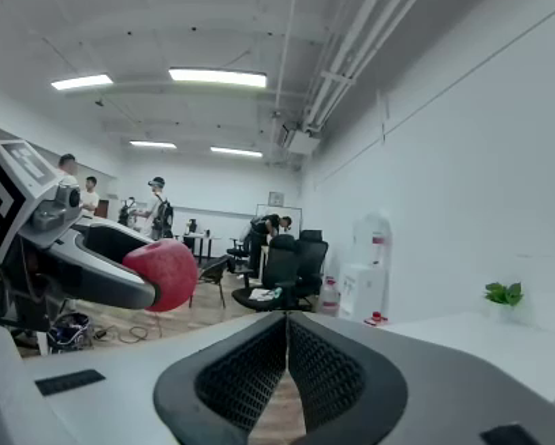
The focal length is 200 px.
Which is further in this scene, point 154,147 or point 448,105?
point 154,147

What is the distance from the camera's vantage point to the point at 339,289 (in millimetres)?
2523

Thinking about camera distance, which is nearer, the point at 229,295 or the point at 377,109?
the point at 377,109

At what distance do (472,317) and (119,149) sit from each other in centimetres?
720.3

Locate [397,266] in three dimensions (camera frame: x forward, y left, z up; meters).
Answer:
(1.529, -0.992, -0.373)

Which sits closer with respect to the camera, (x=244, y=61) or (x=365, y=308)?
(x=365, y=308)

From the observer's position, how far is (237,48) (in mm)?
2386

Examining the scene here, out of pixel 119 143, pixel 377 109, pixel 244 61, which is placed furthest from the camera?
pixel 119 143

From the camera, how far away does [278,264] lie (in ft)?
7.333

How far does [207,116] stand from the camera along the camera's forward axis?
4156 mm

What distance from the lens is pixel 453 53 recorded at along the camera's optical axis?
86.7 cm

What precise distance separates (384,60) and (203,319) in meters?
3.665

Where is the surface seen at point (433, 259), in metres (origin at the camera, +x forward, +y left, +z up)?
(1.158, -1.039, -0.261)

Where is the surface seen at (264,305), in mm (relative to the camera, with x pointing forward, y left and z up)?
(1843, 125, -768)

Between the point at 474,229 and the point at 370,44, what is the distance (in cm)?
171.7

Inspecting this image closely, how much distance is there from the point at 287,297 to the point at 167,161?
499.0 centimetres

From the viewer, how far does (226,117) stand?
13.735 feet

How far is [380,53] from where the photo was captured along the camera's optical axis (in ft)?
6.070

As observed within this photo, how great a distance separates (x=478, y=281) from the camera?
796 mm

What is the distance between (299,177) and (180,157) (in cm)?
332.1

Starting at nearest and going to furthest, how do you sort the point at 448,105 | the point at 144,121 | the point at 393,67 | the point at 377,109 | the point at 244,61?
the point at 448,105 → the point at 393,67 → the point at 377,109 → the point at 244,61 → the point at 144,121

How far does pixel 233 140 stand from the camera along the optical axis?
196.38 inches

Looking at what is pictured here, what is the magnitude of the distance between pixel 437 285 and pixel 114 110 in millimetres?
6163
